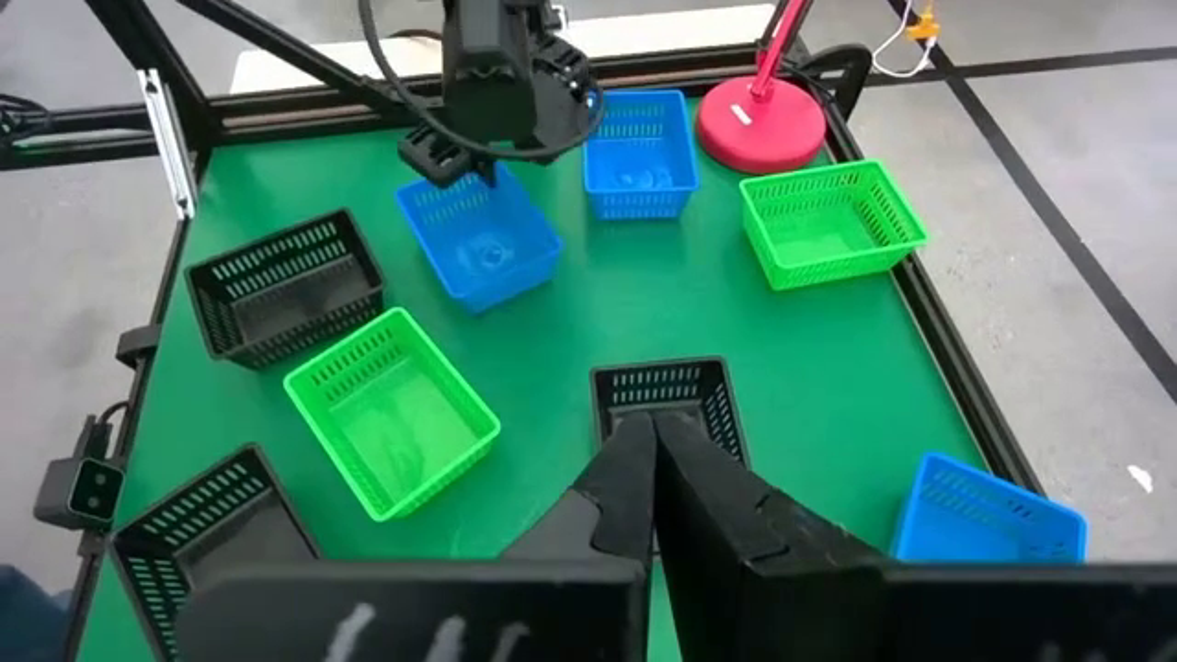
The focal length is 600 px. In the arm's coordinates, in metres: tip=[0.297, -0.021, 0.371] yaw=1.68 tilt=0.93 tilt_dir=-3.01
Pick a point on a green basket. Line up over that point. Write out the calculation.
Green basket: at (401, 422)
Spot straight below the gripper: (621, 646)
Error right in the picture ~ -0.185 m
Error up in the picture ~ 0.171 m
Picture right, in the arm's axes = (cos(yaw), sin(yaw)) = (cos(1.68), sin(1.68)) = (-0.109, 0.994)
Picture up, in the arm's axes = (-sin(yaw), cos(yaw)) = (-0.994, -0.109)
Move = error right * picture right + error up * picture up = -0.185 * (-0.109, 0.994) + 0.171 * (-0.994, -0.109) = (-0.150, -0.203) m
Goal = tip + move = (0.297, -0.021) + (-0.150, -0.203) = (0.147, -0.224) m
Length of the move = sqrt((-0.150)**2 + (-0.203)**2) = 0.252 m
Lined up already (within 0.02 m)? 0.252 >= 0.02, so no
